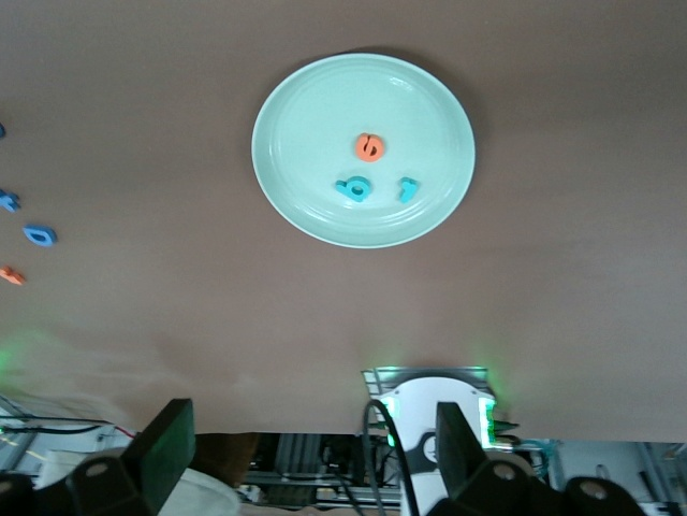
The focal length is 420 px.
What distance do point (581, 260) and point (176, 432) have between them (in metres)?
0.454

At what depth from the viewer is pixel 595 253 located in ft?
1.467

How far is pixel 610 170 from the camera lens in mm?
376

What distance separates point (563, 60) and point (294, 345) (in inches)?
19.69

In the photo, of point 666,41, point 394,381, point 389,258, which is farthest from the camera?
point 394,381

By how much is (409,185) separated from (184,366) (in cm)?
54.3

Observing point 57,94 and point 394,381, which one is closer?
point 57,94

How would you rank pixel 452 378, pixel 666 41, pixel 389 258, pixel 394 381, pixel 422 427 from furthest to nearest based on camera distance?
pixel 394 381 → pixel 452 378 → pixel 422 427 → pixel 389 258 → pixel 666 41

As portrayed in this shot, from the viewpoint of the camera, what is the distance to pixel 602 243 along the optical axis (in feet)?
1.431

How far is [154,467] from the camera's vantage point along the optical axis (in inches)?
4.67

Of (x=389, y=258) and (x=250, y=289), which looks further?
(x=250, y=289)

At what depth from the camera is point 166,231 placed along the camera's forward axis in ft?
1.623

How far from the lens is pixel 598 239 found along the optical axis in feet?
1.422

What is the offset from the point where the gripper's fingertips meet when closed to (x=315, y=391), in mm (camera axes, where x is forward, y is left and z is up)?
(582, 45, -177)

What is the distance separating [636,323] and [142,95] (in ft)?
2.022

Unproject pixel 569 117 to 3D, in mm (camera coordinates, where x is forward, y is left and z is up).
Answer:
(346, -188, 119)

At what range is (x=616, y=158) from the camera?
0.367 meters

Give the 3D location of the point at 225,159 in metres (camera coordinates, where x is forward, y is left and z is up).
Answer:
(0.413, 0.120, 0.100)

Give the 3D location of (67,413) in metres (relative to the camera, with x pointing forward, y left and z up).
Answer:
(0.956, 0.649, -0.357)

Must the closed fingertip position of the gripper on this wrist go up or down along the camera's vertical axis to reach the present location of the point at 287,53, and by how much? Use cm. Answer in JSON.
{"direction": "up", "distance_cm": 22.6}

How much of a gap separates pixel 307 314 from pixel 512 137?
13.77 inches

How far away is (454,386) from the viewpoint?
643mm

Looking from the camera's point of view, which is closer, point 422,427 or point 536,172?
point 536,172

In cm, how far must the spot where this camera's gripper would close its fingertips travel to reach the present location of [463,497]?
8.0

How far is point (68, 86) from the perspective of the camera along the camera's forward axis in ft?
1.225

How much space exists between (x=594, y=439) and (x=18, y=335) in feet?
3.454

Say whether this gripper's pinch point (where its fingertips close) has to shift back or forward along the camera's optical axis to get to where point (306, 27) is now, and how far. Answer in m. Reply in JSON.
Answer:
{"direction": "forward", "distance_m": 0.154}
